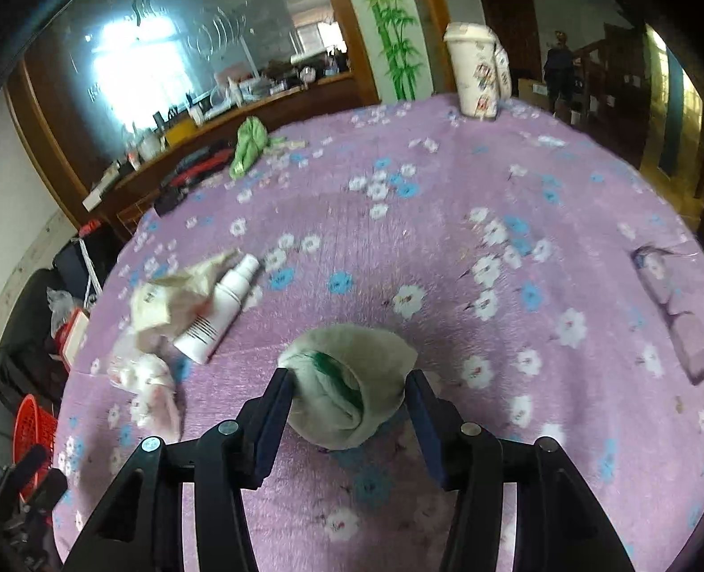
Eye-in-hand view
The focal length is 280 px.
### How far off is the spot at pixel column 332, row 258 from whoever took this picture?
~0.23 m

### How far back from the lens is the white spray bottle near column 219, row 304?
~0.19 m

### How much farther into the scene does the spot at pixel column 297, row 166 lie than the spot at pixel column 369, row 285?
~0.18 m

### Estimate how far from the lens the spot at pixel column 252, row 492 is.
~0.12 m

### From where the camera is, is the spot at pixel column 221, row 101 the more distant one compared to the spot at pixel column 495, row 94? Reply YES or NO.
YES

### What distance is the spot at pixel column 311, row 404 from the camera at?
~0.12 m

